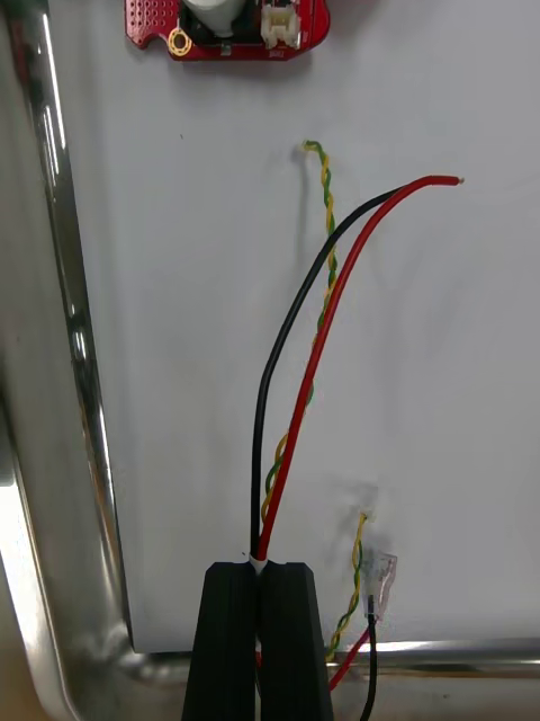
[request] The spot at (494,615): more than 40 cm from the lens or not? True or false?
[reply] false
[request] From the camera, how far is the spot at (215,194) (cm)?
[reply] about 12.5 cm
[request] what depth is the spot at (419,186) at
Answer in cm.
[reply] about 12.3 cm
[request] Estimate the real-world distance between the spot at (417,382) and the spot at (494,615). Answer in cm.
[reply] about 10.5 cm
[request] In this picture, how far from the camera is the spot at (288,241) (cm)?
[reply] about 12.8 cm
[request] Find the distance between the spot at (500,198) and the camera. Answer in cm.
[reply] about 12.5 cm
[request] Depth estimate for the spot at (143,183), please. Answer in cm.
[reply] about 12.4 cm
